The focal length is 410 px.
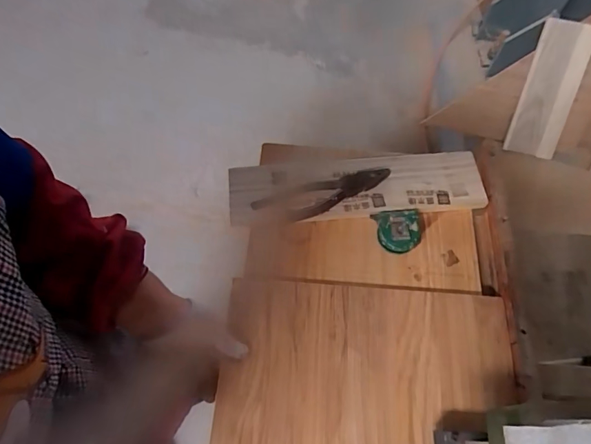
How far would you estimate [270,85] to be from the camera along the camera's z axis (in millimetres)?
1608

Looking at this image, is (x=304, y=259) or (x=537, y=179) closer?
(x=304, y=259)

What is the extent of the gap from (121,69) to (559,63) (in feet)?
4.762

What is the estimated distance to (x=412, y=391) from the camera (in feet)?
1.583

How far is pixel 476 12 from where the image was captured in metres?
1.350

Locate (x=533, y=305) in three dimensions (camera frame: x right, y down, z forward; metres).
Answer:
(0.382, 0.133, 0.662)

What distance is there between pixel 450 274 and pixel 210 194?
3.542 feet

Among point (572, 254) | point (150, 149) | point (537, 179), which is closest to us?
point (572, 254)

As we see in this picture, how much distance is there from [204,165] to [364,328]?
1159mm

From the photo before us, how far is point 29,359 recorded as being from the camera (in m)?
0.274

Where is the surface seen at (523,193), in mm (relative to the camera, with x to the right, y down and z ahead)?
(657, -83, 1189)

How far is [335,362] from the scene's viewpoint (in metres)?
0.497

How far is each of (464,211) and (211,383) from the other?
0.412 m

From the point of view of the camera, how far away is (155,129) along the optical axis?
1.548 metres

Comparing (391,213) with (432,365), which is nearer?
(432,365)

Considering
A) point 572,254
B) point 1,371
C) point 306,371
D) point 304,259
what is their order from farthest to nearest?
1. point 572,254
2. point 304,259
3. point 306,371
4. point 1,371

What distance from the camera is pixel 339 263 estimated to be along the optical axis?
0.563 meters

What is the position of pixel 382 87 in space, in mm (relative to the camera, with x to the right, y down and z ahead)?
(326, -501, 1540)

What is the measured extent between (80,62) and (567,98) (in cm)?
162.1

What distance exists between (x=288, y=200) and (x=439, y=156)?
0.772 feet

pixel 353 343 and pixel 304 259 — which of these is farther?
pixel 304 259

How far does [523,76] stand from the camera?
113.6 centimetres

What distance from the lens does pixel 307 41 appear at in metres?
1.570
